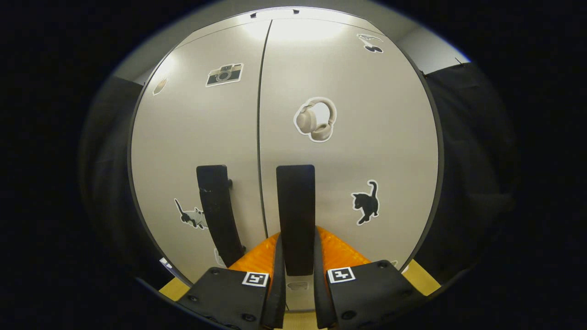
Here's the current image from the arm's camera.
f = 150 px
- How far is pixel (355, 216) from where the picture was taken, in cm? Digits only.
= 16.0
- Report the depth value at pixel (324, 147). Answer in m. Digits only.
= 0.152
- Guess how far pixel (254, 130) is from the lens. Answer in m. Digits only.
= 0.153
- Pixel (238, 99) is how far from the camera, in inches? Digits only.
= 5.9
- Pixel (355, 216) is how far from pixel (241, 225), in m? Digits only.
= 0.140
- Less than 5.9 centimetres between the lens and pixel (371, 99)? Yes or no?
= no
